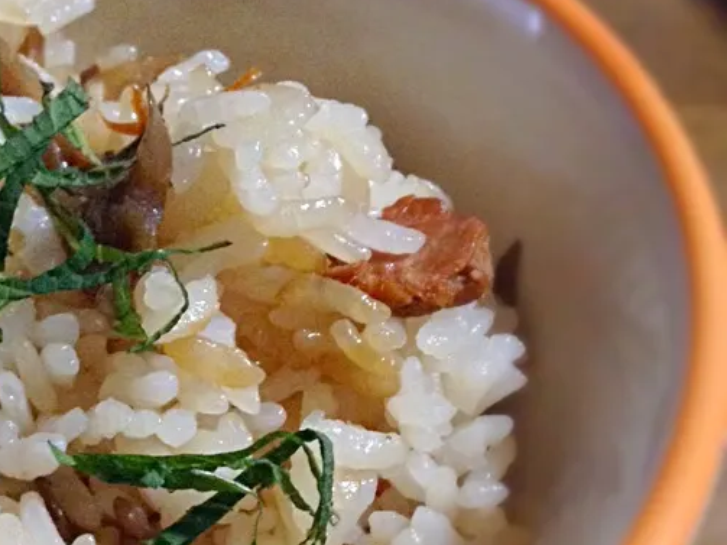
1. Compute the norm of the vector from the browned chicken piece at 429,265 to point 231,25.
Close to 4.3 cm.
2. Guess how far the browned chicken piece at 429,265 is from the lens.
Around 17.5 cm.
3. If I'm looking through this camera, how far away is point 231,25?
The depth is 20.2 cm.
4. Tell me the distance from the viewpoint to point 526,425.
17.8 cm from the camera.
5. Let me check the distance from point 526,425 to point 549,179.
I get 2.3 cm.
6. Camera-to-point 549,179 range?
17.8 cm.
7. Give me the range from the camera to point 464,245.
That's 17.5 cm.
